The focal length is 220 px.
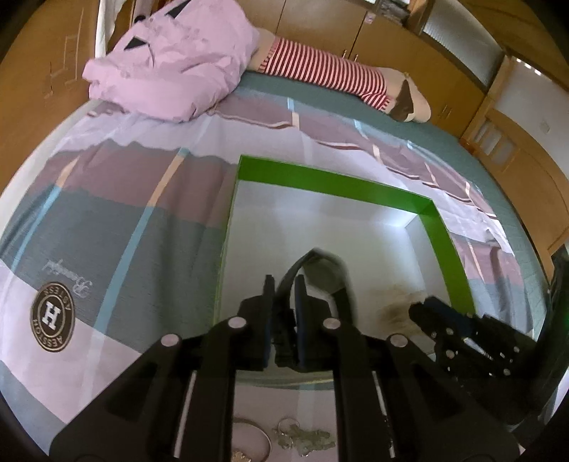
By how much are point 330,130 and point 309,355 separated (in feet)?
1.607

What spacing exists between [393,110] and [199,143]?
80.7 centimetres

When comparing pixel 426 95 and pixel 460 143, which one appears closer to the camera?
pixel 426 95

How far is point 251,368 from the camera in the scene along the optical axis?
0.210 ft

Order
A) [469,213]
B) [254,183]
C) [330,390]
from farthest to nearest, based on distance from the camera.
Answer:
[469,213] → [254,183] → [330,390]

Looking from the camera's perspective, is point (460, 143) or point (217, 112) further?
point (460, 143)

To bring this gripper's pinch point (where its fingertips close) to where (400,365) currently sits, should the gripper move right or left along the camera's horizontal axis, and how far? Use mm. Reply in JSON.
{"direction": "right", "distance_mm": 38}

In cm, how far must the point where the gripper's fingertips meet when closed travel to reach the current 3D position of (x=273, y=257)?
10.6

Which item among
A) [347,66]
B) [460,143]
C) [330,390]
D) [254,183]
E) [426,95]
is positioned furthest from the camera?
[460,143]

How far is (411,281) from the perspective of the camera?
0.859ft

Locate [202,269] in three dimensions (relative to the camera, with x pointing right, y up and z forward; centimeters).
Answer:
(-8.3, -4.4, 20.8)

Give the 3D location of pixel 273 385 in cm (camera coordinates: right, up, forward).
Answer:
(-1.0, -14.2, 15.7)

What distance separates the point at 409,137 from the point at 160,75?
80.0cm

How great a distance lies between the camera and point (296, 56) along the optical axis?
0.654m

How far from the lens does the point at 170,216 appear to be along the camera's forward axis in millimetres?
232

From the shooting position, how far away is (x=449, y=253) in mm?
229

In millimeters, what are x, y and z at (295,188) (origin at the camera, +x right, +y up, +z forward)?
(13, 44, 253)

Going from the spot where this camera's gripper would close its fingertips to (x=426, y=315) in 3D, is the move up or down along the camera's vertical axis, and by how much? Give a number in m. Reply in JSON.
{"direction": "down", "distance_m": 0.040}

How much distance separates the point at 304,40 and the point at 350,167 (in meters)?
0.860

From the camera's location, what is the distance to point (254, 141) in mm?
367

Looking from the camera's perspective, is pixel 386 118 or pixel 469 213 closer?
pixel 469 213

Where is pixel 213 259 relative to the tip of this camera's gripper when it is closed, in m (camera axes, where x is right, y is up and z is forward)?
(-0.074, 0.000, 0.088)

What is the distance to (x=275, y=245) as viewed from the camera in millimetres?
247

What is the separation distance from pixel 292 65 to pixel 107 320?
89.8 cm

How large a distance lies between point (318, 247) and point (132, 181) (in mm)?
267

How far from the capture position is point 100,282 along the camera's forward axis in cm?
16.2

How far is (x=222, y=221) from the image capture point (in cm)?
24.9
